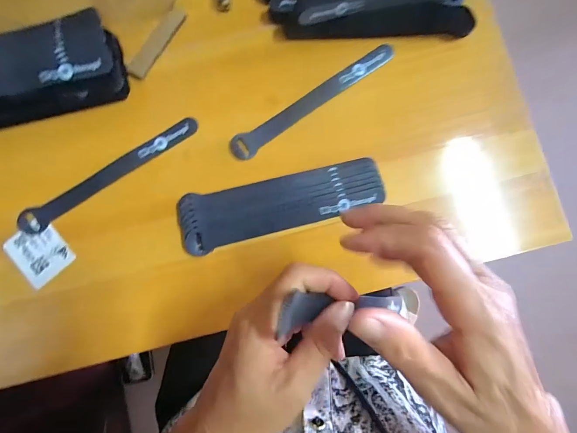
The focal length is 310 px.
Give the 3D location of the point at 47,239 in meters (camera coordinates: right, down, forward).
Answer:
(-0.245, 0.024, 0.316)

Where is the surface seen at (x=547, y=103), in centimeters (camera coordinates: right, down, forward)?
(126.0, -54.8, 151.1)

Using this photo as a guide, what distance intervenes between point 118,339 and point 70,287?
7.1 cm

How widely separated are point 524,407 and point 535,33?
1.842m

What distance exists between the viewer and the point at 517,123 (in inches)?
12.96

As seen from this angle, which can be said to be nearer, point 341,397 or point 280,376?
point 280,376

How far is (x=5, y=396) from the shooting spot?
0.485 metres

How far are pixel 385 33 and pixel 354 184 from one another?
0.600 ft

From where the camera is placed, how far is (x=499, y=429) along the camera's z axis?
144 mm

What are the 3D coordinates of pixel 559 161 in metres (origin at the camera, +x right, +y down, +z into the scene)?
(1.347, -0.272, 1.547)

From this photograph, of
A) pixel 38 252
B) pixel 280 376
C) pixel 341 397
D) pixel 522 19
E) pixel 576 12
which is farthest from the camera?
pixel 522 19

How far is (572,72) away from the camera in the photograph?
1.345m

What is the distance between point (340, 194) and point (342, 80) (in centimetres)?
12.2

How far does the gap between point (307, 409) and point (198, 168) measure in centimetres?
25.2

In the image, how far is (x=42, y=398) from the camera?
1.785 feet

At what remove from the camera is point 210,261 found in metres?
0.316

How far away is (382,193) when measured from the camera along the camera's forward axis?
312 millimetres

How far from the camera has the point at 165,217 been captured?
1.067ft

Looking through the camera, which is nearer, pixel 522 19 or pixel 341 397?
pixel 341 397

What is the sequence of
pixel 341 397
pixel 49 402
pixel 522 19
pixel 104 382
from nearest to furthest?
pixel 341 397, pixel 49 402, pixel 104 382, pixel 522 19

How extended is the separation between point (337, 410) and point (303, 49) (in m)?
0.364

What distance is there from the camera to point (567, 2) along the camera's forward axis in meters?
1.231

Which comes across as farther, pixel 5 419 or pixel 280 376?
pixel 5 419
